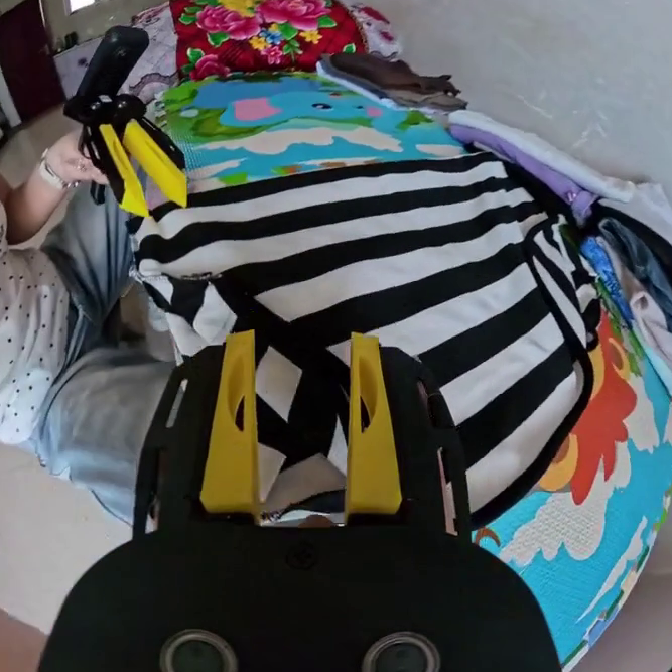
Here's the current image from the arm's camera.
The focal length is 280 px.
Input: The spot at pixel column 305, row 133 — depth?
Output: approx. 0.456 metres
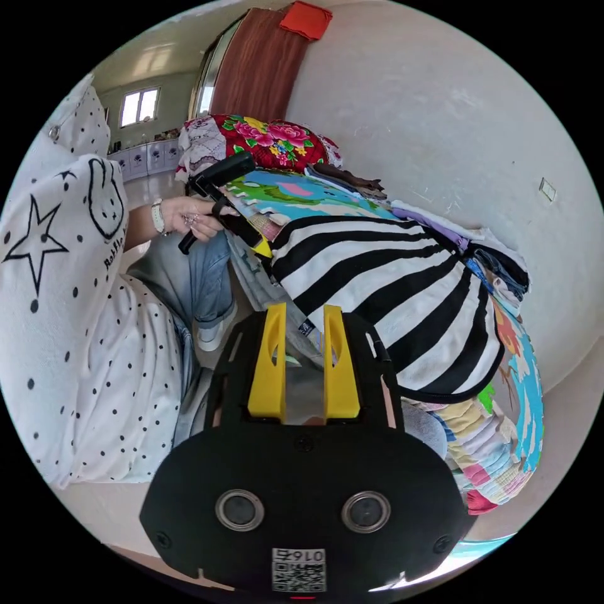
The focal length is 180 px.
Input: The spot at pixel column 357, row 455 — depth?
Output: approx. 0.040 metres
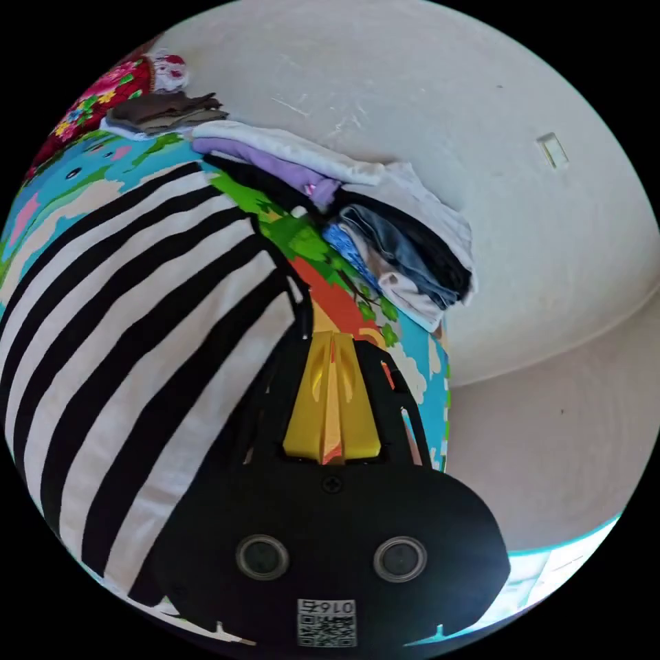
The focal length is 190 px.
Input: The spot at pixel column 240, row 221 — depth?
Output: approx. 0.239 metres
